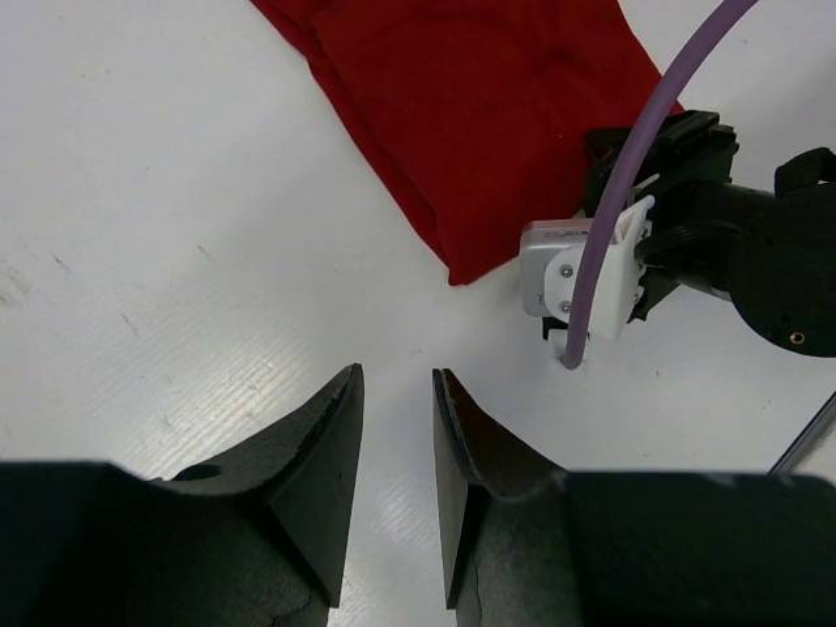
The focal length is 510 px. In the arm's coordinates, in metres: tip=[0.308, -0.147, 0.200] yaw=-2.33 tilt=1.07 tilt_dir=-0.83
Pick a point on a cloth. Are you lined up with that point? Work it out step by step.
Cloth: at (468, 101)
Where the gripper would land if lowered vertically: (369, 395)
Gap right in the picture ≈ 0.062 m
Gap up in the picture ≈ 0.202 m
Picture right, in the arm's axes = (cos(yaw), sin(yaw)) = (cos(-2.33), sin(-2.33)) = (-0.688, -0.725)
Picture up, in the arm's axes = (-sin(yaw), cos(yaw)) = (0.725, -0.688)
Move = gap right × picture right + gap up × picture up = 0.062 × (-0.688, -0.725) + 0.202 × (0.725, -0.688) = (0.104, -0.184) m
Goal = tip + move = (0.308, -0.147) + (0.104, -0.184) = (0.412, -0.331) m
Length of the move = √(0.104² + (-0.184)²) = 0.211 m
Lined up (within 0.02 m)? 0.211 ≥ 0.02, so no
